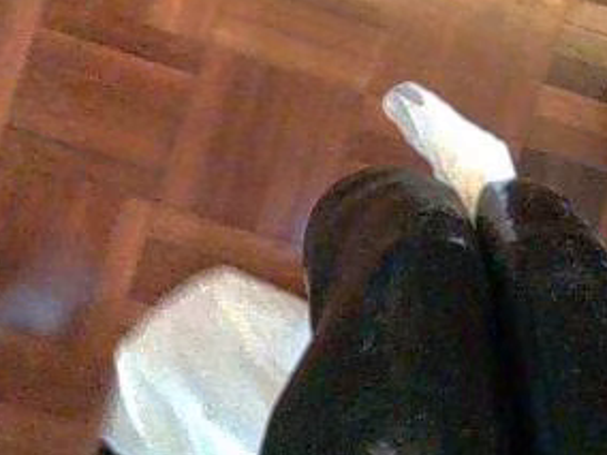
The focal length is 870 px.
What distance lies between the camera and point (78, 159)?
0.699m

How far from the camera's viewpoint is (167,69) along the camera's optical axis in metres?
0.684

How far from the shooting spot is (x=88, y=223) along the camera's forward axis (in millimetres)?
704

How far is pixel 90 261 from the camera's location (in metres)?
0.707

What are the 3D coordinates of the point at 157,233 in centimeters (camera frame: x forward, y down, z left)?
(70.0, 0.4, 11.2)

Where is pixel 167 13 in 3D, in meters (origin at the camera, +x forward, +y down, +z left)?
(0.679, -0.166, 0.104)

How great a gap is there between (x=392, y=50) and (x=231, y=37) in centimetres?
12.5

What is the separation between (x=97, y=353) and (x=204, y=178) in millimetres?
161

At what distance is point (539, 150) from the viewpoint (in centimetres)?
67.0

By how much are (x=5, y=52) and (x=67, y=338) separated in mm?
227

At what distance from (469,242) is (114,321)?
66.0 centimetres

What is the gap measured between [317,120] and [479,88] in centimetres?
13.0

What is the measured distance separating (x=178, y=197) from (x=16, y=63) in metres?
0.161

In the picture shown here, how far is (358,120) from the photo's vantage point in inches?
26.59

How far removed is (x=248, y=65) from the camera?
0.678 m

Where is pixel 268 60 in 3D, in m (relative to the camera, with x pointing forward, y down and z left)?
(0.676, -0.130, 0.027)

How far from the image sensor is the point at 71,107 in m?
0.695

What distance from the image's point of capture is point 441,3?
0.661 m
